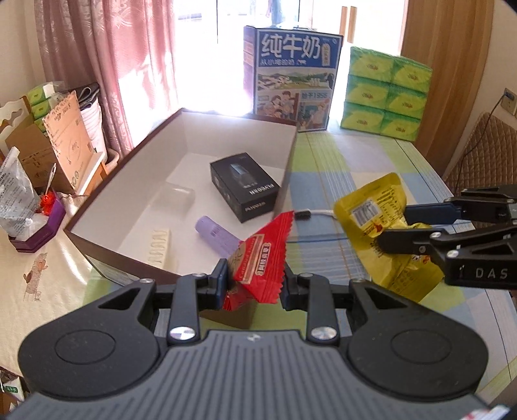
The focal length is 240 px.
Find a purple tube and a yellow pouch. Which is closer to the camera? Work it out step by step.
Purple tube: pixel (216, 236), depth ≈ 35.7 cm
Yellow pouch: pixel (375, 210), depth ≈ 17.7 cm
Compare the depths: 17.7 < 35.7
Closer to the camera: yellow pouch
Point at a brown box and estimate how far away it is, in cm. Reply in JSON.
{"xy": [107, 181], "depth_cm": 30.8}
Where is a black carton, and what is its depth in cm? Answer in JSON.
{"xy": [246, 186], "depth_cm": 40.3}
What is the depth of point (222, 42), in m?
1.347
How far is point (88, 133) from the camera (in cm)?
114.2
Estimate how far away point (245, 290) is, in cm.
11.4
